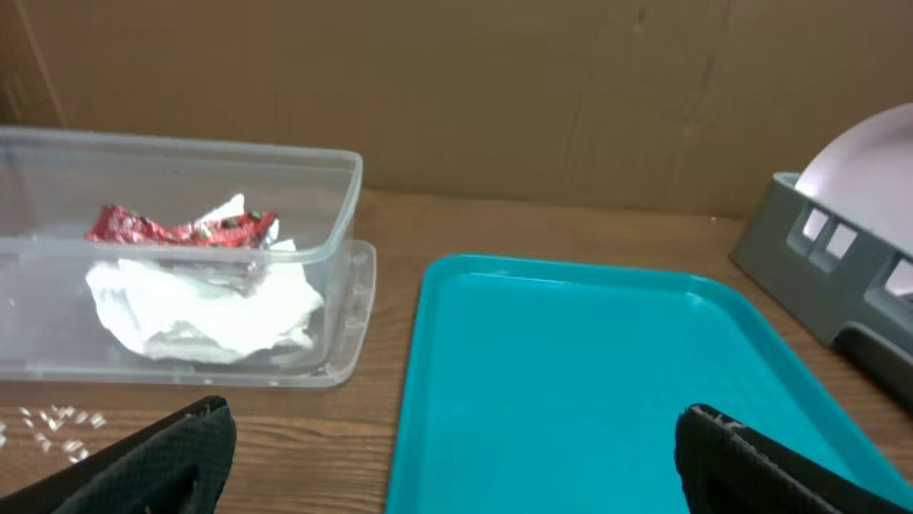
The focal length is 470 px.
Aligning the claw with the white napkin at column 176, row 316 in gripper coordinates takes 180 mm to the left and 90 mm down.
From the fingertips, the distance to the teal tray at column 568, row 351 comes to 291 mm.
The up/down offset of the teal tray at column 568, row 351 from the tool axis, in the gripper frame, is 157 mm down.
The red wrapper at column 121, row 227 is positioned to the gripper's left.
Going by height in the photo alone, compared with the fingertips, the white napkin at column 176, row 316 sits higher.
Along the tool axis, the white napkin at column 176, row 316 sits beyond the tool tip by 177 mm.
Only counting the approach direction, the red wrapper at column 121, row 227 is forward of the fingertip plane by 241 mm.
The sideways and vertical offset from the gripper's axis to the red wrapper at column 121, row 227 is 246 mm to the left and 55 mm down.
